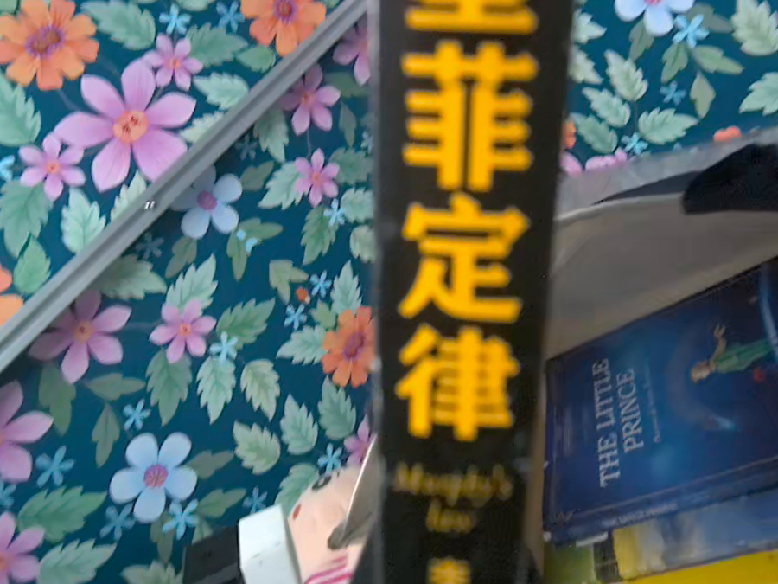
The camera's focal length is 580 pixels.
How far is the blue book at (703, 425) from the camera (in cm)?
38.6
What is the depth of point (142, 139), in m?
0.696
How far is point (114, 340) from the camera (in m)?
0.667
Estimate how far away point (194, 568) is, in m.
0.244
